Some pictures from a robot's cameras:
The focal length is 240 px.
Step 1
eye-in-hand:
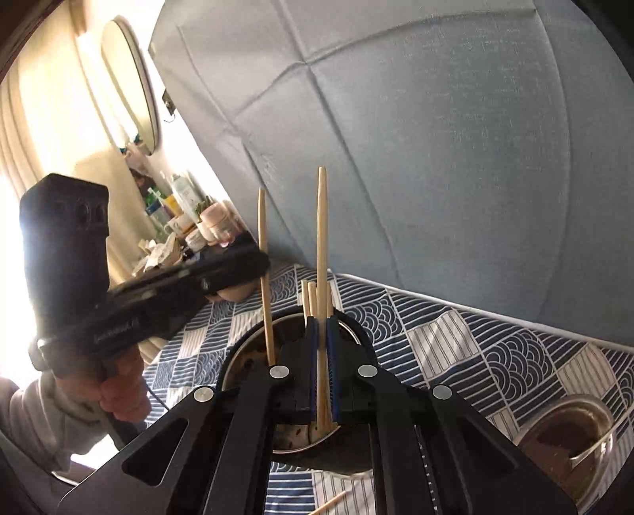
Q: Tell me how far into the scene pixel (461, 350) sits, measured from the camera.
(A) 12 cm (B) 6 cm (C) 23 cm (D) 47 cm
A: (C) 23 cm
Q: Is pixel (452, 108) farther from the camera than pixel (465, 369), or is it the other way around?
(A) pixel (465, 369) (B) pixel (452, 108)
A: (A) pixel (465, 369)
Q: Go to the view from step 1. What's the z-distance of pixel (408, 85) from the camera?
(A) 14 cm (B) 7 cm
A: (A) 14 cm
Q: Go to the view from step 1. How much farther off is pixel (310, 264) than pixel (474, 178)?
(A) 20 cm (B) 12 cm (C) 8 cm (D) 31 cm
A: (D) 31 cm
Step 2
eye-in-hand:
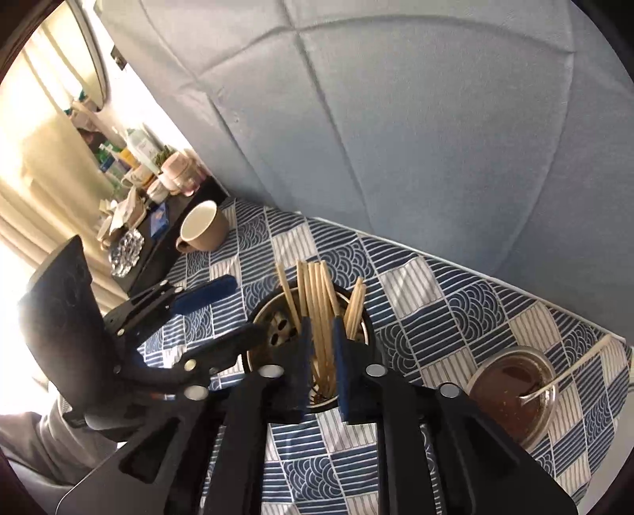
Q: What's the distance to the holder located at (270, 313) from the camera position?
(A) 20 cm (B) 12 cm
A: (A) 20 cm
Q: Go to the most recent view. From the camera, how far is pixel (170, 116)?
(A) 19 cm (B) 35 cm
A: (B) 35 cm
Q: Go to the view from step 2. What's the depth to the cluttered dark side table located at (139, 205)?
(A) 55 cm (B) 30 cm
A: (A) 55 cm
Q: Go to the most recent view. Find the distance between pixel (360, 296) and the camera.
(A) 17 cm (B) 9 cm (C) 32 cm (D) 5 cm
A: (A) 17 cm
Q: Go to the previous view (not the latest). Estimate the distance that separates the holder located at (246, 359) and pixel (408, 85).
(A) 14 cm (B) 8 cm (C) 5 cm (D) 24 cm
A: (D) 24 cm
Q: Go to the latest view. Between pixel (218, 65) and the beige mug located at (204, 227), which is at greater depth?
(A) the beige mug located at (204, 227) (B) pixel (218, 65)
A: (A) the beige mug located at (204, 227)
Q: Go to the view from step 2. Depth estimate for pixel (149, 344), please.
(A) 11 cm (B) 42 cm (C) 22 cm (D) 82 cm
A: (B) 42 cm
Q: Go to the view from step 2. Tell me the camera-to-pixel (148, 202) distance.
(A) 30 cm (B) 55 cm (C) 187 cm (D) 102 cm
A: (B) 55 cm
